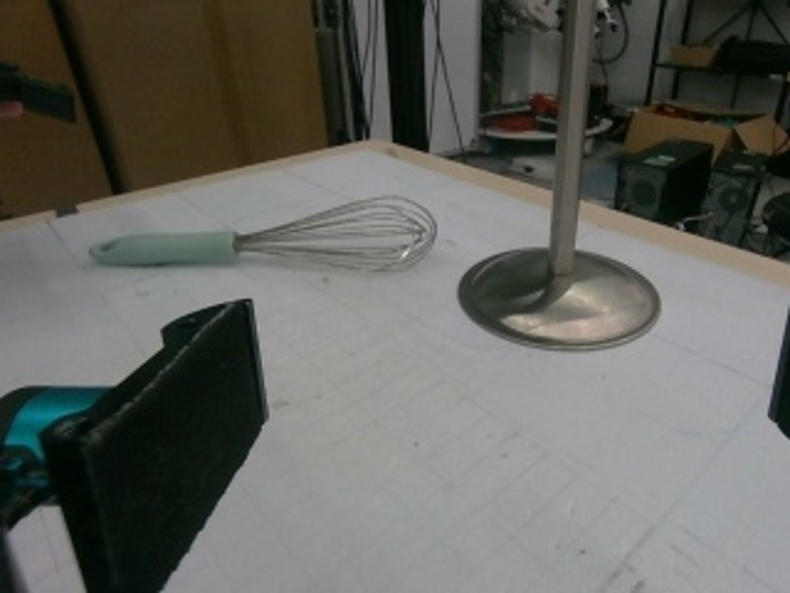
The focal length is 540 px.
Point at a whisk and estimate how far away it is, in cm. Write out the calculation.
Location: (374, 235)
Opposite edges: (119, 266), (435, 227)
Span in the image = sqrt((435 - 119)^2 + (266 - 227)^2) = 318 px
True span ≈ 27.4 cm
Distance from the camera = focal length * true span / span in the image = 540 * 27.4 / 318 = 46.5 cm
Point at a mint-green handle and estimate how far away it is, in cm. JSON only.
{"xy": [183, 248], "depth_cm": 44.0}
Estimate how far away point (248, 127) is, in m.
1.944
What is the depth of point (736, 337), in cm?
35.1
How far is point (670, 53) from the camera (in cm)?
309.5
